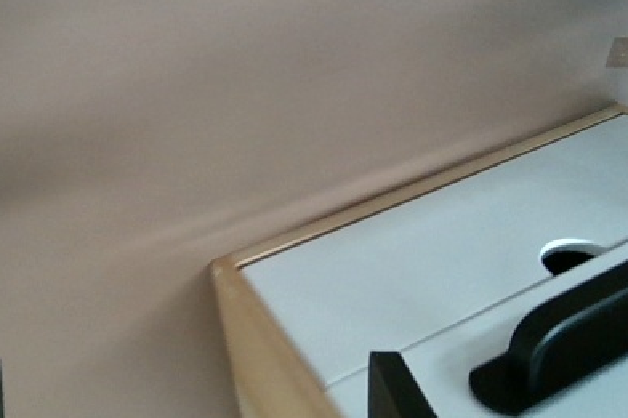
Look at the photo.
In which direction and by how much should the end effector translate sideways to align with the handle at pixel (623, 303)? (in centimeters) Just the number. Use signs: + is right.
+18.3

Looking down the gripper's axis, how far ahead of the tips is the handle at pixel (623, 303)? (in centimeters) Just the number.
10.4

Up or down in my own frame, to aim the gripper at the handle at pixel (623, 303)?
down

